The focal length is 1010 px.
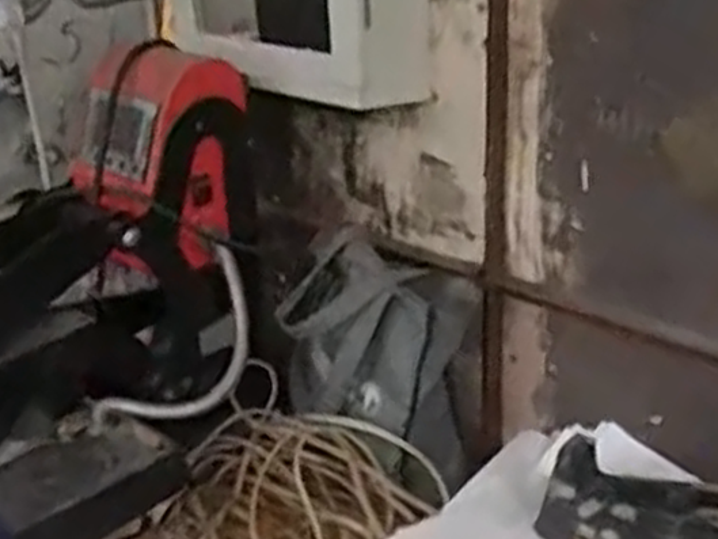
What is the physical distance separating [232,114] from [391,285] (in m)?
0.254

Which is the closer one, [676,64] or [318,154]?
[676,64]

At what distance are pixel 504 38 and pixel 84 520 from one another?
2.042 ft

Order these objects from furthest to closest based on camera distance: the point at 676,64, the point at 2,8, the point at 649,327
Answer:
the point at 2,8
the point at 649,327
the point at 676,64

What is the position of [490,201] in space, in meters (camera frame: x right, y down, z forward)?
(0.143, -0.073, 1.113)

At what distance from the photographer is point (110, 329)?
112.0 cm

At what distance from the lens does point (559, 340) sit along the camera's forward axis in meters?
1.116

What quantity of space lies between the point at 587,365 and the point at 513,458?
0.424 ft

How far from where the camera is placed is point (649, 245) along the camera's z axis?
1015 mm

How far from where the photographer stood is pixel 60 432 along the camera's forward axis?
1.014m

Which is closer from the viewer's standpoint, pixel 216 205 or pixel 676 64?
pixel 676 64

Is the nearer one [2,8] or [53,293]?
[53,293]

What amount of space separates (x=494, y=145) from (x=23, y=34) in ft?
1.850

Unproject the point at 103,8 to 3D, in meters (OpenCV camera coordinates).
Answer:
(-0.318, -0.323, 1.273)

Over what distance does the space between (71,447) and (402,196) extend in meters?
0.480

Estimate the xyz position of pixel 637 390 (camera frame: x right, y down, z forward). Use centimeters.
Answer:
(29.7, 13.0, 108.2)

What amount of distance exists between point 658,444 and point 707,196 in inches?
10.93

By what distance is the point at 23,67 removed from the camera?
121.9 centimetres

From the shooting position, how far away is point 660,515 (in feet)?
2.929

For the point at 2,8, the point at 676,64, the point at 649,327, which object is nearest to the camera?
the point at 676,64

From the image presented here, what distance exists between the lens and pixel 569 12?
987mm

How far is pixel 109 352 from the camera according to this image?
1.137 m

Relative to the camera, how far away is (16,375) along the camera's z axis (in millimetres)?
1005
